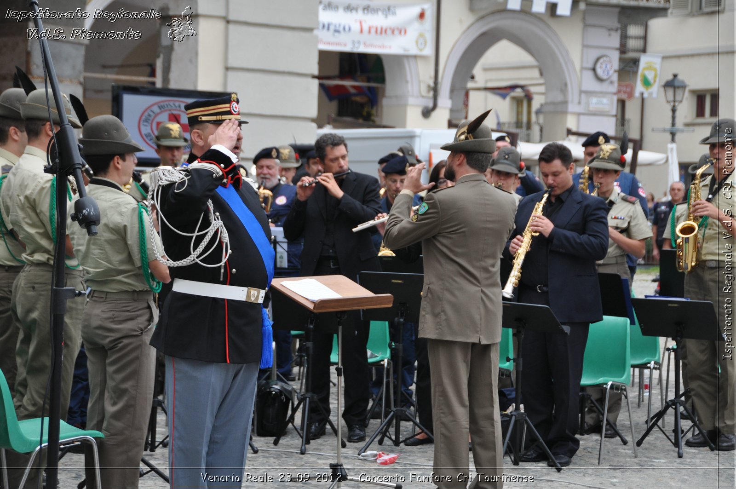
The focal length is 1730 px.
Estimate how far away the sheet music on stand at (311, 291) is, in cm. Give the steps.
Opposite edges: (280, 283), (341, 297)
Real span ≈ 35.7 cm
Span in the image = sqrt((341 - 280)^2 + (297 - 283)^2) = 63 px
Depth = focal length * real span / span in the image = 1730 * 35.7 / 63 = 980.3 cm
